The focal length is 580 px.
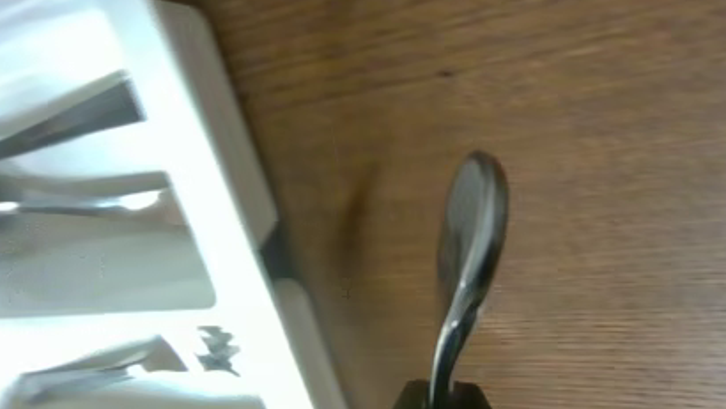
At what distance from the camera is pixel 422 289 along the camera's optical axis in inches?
8.08

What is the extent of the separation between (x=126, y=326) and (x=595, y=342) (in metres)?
0.16

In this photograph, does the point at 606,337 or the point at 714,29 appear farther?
the point at 606,337

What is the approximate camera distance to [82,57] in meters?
0.23

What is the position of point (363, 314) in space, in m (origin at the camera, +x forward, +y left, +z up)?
(0.222, -0.001, -0.042)

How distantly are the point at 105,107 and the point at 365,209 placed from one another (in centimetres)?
10.9

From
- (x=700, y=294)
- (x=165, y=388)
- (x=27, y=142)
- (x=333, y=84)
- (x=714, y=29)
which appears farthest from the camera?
(x=165, y=388)

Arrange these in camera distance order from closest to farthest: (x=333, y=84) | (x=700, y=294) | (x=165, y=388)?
1. (x=700, y=294)
2. (x=333, y=84)
3. (x=165, y=388)

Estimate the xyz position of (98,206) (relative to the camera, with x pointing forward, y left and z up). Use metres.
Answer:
(0.257, 0.110, -0.001)

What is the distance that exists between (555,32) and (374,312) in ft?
0.40

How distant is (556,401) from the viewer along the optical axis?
0.653 ft

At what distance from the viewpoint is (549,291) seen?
0.18 meters

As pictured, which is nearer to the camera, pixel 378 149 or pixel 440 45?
pixel 440 45

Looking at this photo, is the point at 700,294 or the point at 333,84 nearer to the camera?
the point at 700,294

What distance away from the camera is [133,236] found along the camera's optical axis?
0.832 ft

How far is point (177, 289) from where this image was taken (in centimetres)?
20.4

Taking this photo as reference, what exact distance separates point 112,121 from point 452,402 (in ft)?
0.64

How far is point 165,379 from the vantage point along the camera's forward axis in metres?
0.29

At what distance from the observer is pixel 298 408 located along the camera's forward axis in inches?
7.31

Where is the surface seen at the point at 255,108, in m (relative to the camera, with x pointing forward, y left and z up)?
(0.207, 0.036, 0.033)

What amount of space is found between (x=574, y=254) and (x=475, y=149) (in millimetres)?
46

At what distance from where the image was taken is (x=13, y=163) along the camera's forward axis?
270 mm

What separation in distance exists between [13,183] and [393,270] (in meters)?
0.18
